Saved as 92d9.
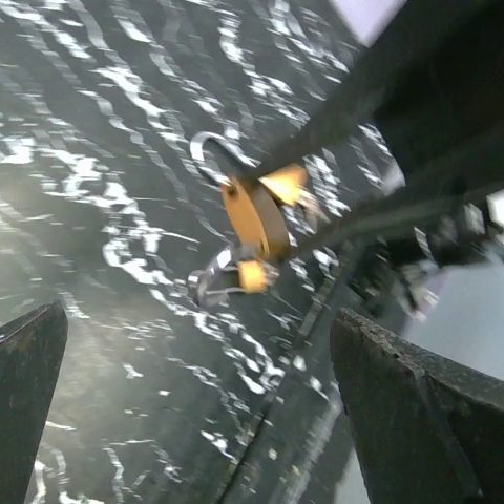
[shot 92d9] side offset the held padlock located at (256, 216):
Right: 1.0in.
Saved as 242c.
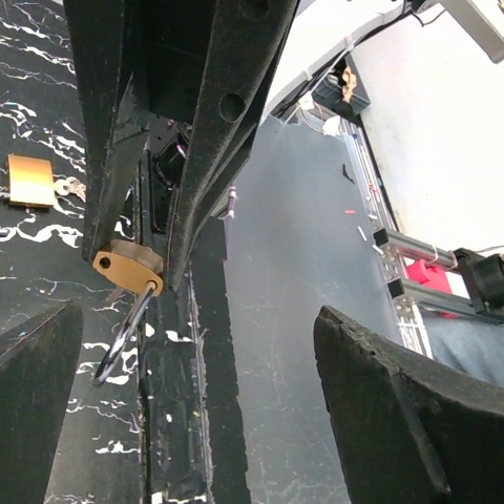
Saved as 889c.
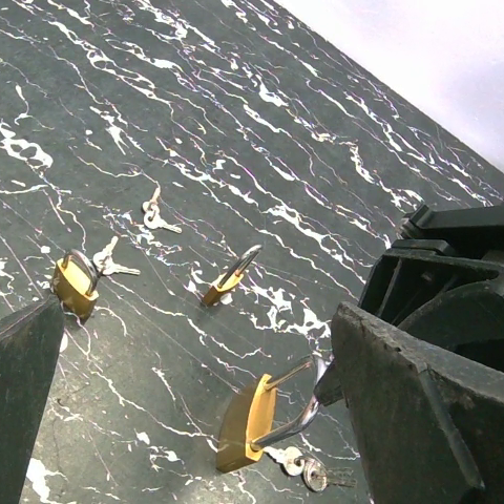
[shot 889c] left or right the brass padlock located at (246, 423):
Right.
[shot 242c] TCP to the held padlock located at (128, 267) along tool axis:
1.2in.
